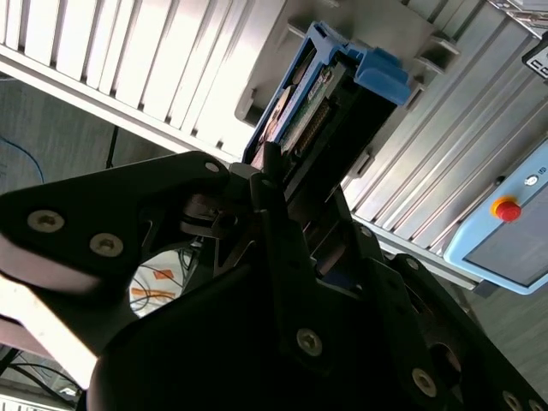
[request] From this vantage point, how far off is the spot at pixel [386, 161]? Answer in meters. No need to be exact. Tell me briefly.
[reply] Looking through the camera, the spot at pixel [386, 161] is about 0.50 m away.
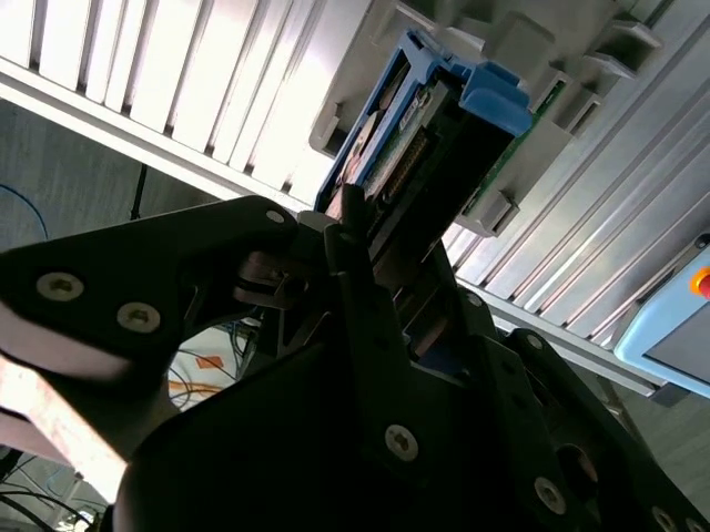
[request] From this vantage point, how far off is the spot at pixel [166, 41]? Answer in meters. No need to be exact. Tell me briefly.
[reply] Looking through the camera, the spot at pixel [166, 41] is about 0.37 m away.
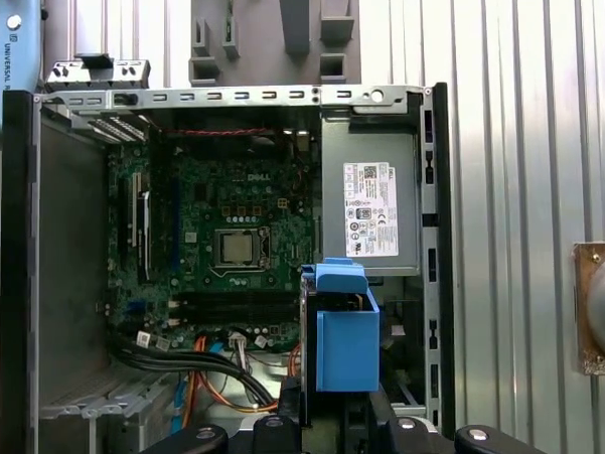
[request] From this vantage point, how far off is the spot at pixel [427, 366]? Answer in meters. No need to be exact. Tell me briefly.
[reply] Looking through the camera, the spot at pixel [427, 366] is about 0.31 m away.
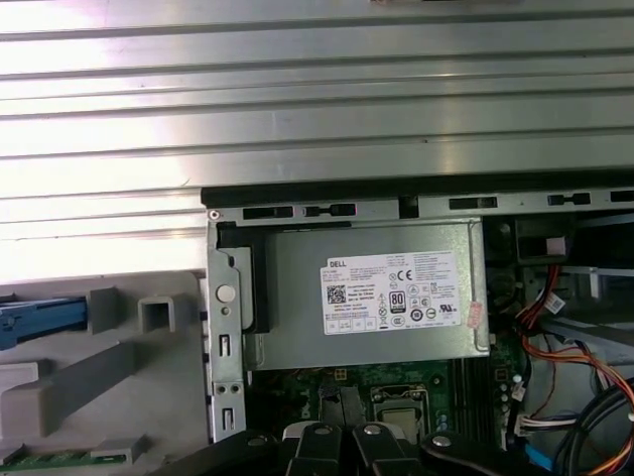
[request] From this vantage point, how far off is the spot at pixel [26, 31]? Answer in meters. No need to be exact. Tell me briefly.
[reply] Looking through the camera, the spot at pixel [26, 31] is about 0.39 m away.
